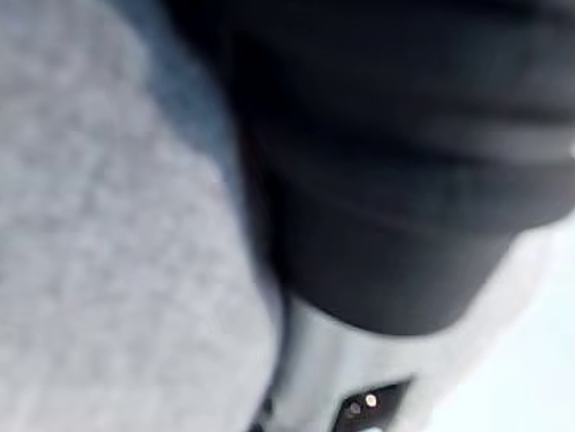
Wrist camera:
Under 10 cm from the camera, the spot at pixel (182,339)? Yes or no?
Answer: yes
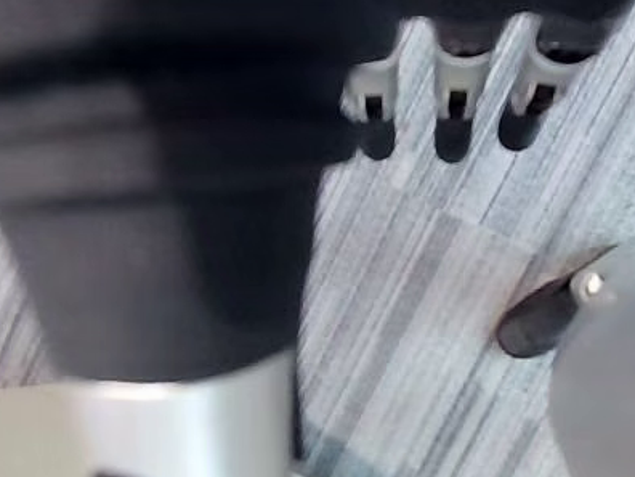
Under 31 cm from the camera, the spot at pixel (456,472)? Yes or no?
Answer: no
